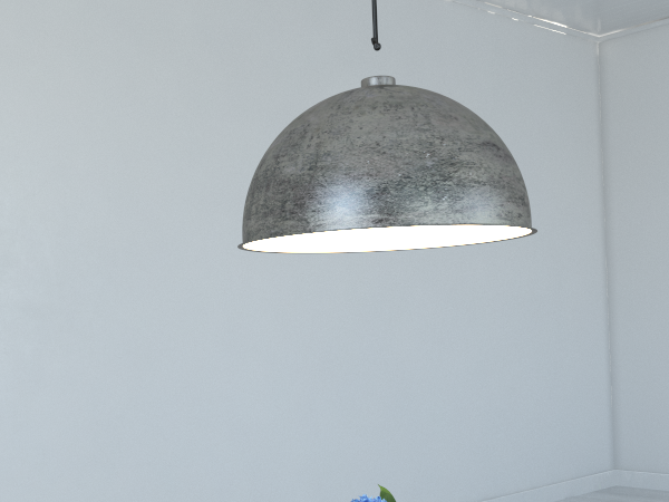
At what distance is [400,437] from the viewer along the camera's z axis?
253 inches

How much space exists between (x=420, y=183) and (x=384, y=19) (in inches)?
198

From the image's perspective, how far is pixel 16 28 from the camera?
15.5ft

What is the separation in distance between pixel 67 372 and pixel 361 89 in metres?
3.23

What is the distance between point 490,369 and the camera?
714 centimetres

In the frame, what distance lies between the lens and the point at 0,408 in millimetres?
4469

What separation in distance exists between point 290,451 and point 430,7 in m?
3.21

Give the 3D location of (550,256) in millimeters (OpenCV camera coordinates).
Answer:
(1649, 47, 7776)

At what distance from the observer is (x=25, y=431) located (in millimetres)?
4546

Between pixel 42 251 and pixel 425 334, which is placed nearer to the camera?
pixel 42 251

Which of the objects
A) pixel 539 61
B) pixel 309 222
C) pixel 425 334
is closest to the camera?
pixel 309 222

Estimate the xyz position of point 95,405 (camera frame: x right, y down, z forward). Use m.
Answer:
(-1.19, 0.77, 4.83)

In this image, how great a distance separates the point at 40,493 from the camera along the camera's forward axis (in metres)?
4.57

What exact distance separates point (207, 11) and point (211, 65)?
0.29 meters

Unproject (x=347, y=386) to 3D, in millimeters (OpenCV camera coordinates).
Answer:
(80, 839, 6102)

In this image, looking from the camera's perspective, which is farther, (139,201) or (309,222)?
(139,201)

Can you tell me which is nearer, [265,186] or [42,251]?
[265,186]

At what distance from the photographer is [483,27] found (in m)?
7.38

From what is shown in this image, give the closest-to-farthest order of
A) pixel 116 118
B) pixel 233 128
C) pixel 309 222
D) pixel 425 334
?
pixel 309 222 < pixel 116 118 < pixel 233 128 < pixel 425 334

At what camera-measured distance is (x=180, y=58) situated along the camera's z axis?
5400 mm

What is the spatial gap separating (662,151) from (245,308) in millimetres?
4075

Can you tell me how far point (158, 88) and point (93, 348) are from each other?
144cm

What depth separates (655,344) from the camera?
8.02 metres
